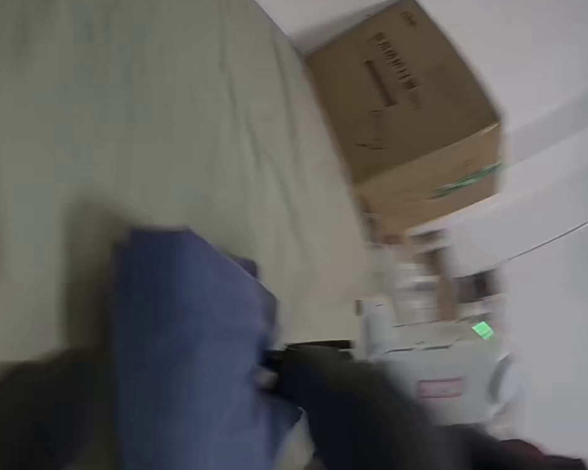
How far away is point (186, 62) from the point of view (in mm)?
380

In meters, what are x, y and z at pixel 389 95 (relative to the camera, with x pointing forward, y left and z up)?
(1.052, -0.319, 0.423)

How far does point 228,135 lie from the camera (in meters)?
0.413

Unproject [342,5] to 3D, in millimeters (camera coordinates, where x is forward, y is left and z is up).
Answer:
(1090, -218, 791)

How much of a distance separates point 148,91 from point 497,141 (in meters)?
1.009

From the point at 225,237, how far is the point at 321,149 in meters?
0.575

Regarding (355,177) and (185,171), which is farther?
(355,177)

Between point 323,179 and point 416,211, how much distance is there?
66.0cm

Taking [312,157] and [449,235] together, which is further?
[449,235]

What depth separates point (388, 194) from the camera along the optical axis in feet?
3.684

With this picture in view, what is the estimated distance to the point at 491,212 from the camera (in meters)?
3.062

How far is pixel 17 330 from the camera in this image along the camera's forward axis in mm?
132

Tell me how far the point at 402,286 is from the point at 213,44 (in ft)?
2.621

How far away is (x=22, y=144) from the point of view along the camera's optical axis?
160 millimetres

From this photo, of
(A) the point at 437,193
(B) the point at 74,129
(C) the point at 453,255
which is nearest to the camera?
(B) the point at 74,129

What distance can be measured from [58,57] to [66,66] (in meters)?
0.010

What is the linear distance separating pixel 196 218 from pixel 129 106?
0.378 feet

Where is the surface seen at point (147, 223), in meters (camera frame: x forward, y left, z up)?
(0.244, 0.106, 0.008)

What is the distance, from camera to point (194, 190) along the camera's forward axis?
12.31 inches

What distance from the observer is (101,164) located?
0.217 metres

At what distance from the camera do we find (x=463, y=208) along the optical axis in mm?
1365

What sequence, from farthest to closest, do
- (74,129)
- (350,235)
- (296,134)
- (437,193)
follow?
1. (437,193)
2. (350,235)
3. (296,134)
4. (74,129)

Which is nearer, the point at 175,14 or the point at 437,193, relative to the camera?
the point at 175,14
